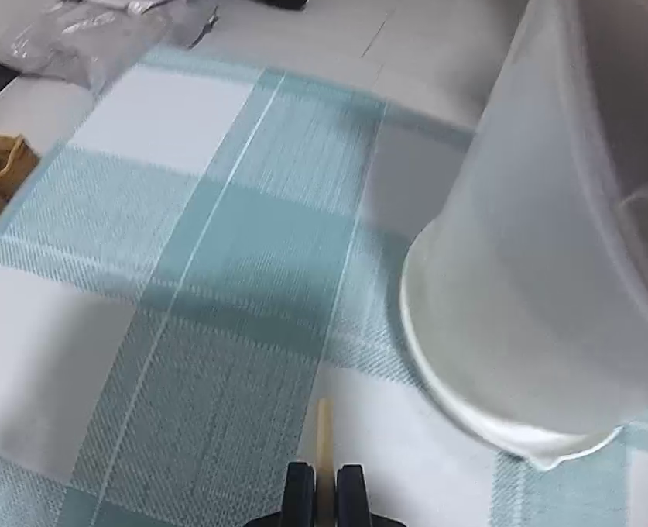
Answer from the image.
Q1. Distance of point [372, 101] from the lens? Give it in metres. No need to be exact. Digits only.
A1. 0.27

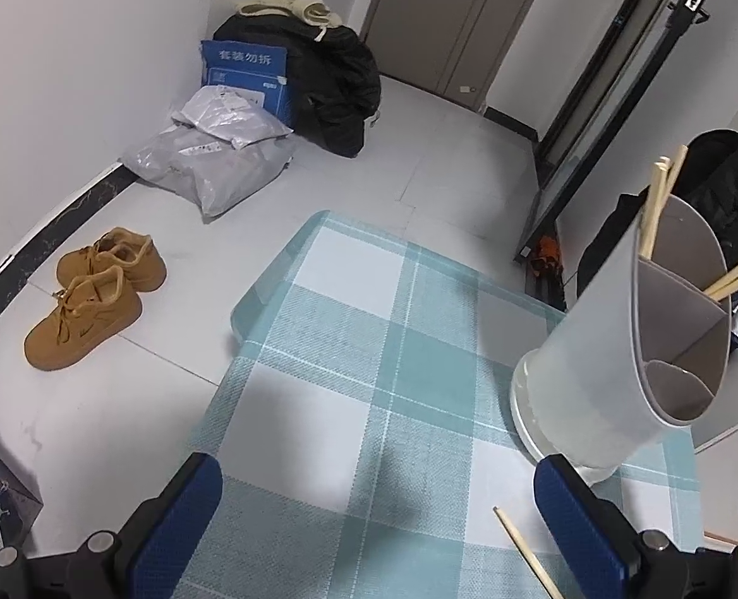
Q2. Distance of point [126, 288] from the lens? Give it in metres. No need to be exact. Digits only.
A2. 0.63

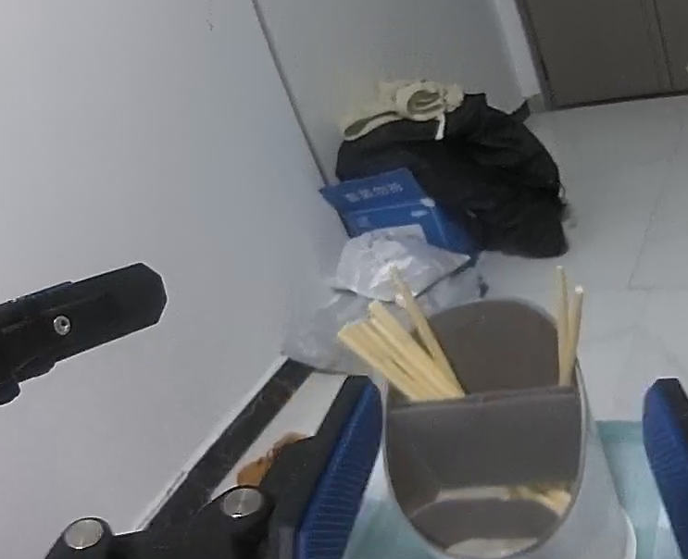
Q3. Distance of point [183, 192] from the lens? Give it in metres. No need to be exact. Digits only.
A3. 1.21

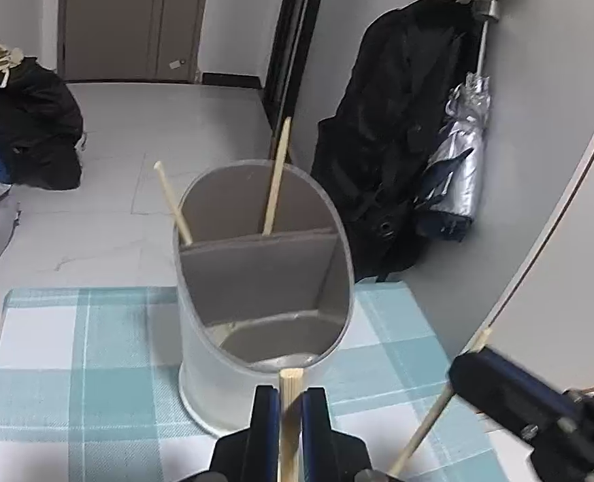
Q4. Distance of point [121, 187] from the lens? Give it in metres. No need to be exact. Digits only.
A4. 1.31

